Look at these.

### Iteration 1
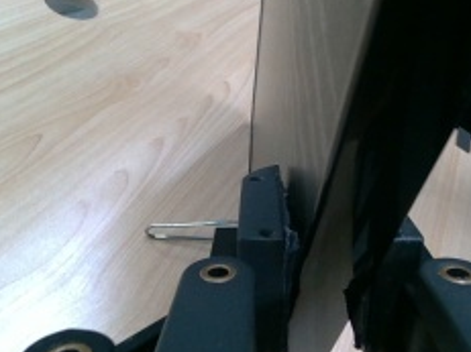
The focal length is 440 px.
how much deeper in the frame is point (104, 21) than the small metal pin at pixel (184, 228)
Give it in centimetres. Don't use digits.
Twelve centimetres.
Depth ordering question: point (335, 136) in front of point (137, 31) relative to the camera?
Yes.
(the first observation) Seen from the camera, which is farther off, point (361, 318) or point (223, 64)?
Point (223, 64).

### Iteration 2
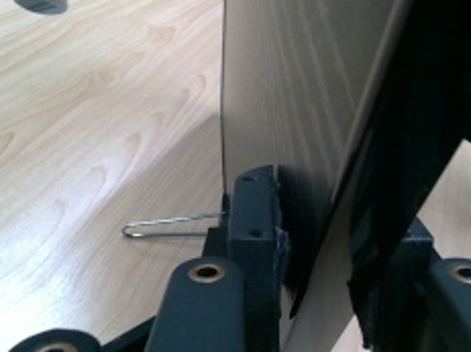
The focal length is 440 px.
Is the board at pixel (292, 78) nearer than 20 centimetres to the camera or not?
Yes.
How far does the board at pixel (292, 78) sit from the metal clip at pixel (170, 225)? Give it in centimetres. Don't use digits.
Twenty-four centimetres.
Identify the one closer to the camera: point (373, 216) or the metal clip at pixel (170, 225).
Point (373, 216).
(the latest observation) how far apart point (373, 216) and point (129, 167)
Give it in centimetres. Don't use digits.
Twenty-nine centimetres.

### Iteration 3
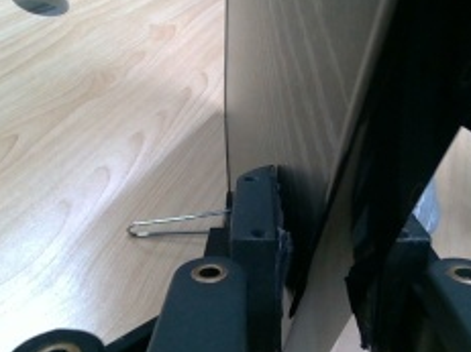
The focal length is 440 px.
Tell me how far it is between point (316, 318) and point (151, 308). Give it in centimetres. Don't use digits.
Twenty-one centimetres.
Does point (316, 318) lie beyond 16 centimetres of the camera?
No.
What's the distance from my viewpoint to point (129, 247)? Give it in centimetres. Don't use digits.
Thirty centimetres.
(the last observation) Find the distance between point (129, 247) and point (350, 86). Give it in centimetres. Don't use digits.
Twenty-six centimetres.

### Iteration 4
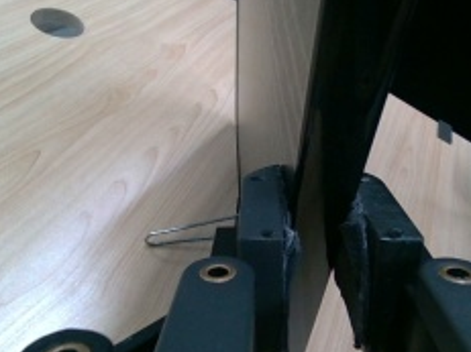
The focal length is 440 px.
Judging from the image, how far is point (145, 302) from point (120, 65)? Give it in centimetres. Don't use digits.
Twenty-five centimetres.
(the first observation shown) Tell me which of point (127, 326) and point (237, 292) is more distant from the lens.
Point (127, 326).

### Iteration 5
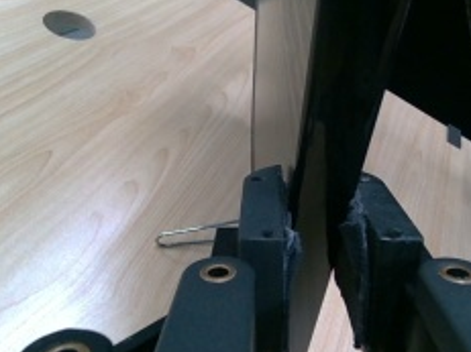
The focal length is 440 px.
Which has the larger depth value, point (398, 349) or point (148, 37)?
Point (148, 37).
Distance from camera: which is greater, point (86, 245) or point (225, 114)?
Point (225, 114).
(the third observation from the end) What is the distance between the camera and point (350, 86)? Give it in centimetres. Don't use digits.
Six centimetres.
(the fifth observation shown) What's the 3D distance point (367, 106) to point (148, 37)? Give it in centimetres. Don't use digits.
Forty-six centimetres.
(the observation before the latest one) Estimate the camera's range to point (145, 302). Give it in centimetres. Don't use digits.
Twenty-nine centimetres.
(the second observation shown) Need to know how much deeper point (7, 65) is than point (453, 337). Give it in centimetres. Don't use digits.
Thirty-one centimetres.
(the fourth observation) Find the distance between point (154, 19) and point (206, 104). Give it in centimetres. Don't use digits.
Fourteen centimetres.
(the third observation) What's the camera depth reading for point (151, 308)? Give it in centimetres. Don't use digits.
Twenty-eight centimetres.
